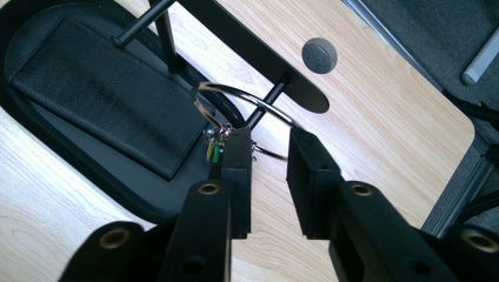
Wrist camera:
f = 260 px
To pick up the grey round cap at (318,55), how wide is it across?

Around 5.0 centimetres.

